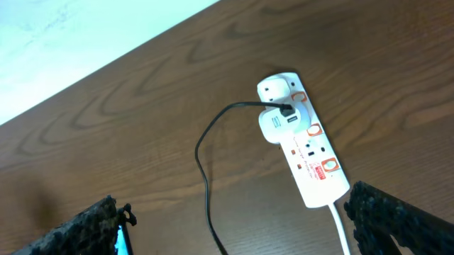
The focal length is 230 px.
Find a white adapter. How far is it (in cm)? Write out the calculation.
Location: (294, 130)
Opposite edges: (292, 173), (334, 153)
Apparent size = √((334 - 292)² + (173 - 153)²) = 47 px
True size ≈ 6.6 cm
Distance = focal length × true size / apparent size = 230 × 6.6 / 47 = 32.3 cm
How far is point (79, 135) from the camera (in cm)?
53.6
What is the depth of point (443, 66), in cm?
32.5
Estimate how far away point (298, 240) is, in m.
0.34
